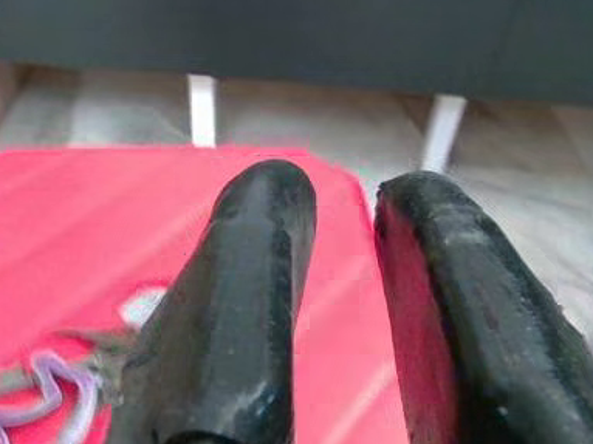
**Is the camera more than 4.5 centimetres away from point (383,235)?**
Yep.

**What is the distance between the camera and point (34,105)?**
Approx. 114.4 centimetres.

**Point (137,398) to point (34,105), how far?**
Approx. 119.6 centimetres.

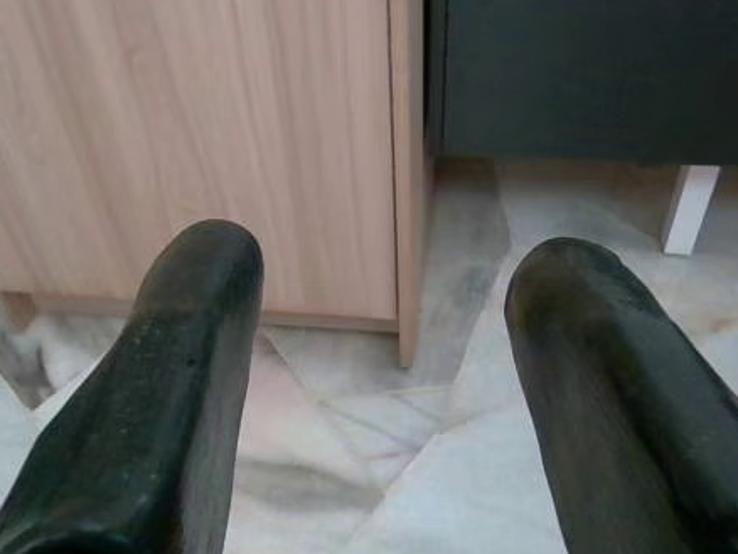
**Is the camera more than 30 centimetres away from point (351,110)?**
Yep.

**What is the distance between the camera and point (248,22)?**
Approx. 58.9 centimetres.

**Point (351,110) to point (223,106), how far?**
Approx. 12.7 centimetres.

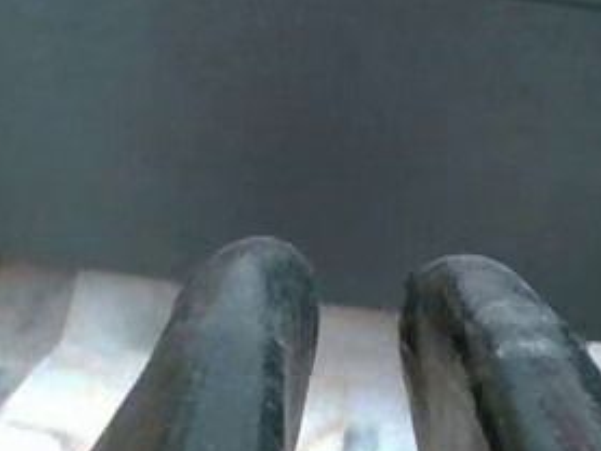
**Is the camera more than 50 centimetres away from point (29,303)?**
Yep.

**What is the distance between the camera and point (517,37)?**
Approx. 66.6 centimetres.

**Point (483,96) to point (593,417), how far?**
Approx. 65.6 centimetres.

